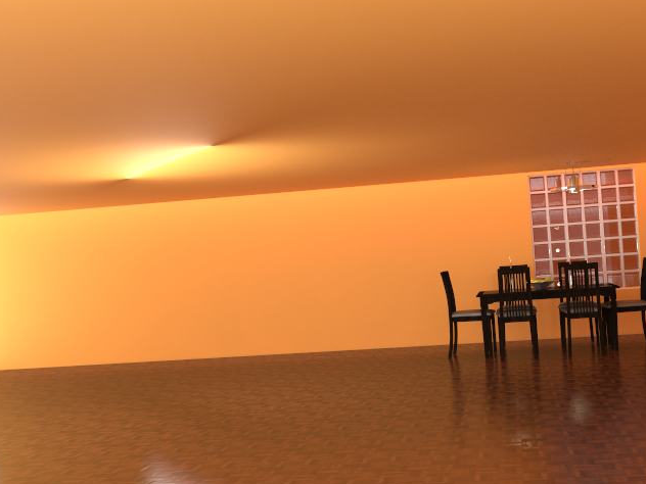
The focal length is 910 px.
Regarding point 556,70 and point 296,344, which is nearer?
point 556,70

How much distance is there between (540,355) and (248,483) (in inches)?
175

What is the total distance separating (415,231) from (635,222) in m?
2.27

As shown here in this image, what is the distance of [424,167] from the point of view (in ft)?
25.5

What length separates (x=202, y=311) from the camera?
33.0 ft

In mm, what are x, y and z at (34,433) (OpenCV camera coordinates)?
(-1847, 1232, 5930)

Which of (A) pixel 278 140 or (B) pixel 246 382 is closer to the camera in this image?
(A) pixel 278 140

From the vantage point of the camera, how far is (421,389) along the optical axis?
646 cm

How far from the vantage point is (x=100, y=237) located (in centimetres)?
1031

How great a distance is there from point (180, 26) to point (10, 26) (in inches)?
18.9

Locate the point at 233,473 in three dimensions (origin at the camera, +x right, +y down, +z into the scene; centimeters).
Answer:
(-42, 109, 430)

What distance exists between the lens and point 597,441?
169 inches

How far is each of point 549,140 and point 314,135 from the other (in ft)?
6.31

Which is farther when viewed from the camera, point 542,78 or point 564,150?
point 564,150

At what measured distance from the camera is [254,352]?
9937mm

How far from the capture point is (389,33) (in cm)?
304

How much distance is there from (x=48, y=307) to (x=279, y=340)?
2.69 metres

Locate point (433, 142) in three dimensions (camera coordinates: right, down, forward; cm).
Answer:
(74, -67, 605)

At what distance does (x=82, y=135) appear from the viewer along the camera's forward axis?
4834mm

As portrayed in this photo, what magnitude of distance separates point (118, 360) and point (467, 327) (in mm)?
3909

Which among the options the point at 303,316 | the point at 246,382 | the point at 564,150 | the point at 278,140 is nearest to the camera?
the point at 278,140

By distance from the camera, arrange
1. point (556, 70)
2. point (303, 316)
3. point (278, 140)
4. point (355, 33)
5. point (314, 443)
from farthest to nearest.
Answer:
point (303, 316) > point (278, 140) > point (314, 443) > point (556, 70) > point (355, 33)

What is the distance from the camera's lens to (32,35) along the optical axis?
2828 mm
